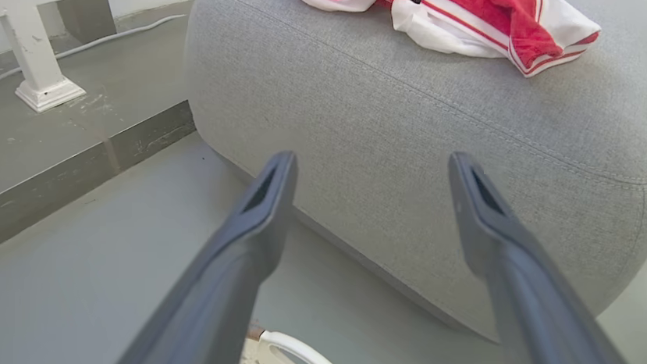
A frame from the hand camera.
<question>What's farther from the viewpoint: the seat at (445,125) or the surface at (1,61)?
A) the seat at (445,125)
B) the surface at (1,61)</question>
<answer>B)</answer>
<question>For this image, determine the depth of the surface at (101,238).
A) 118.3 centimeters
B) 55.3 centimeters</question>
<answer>B)</answer>
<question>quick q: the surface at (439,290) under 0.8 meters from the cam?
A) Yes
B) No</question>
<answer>A)</answer>
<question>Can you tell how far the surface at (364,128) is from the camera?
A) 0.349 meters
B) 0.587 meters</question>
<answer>A)</answer>
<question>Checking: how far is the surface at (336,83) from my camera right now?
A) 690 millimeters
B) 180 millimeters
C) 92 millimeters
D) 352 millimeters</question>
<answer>D)</answer>
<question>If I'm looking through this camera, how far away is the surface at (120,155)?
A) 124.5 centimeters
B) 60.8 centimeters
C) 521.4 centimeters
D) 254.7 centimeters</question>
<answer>B)</answer>
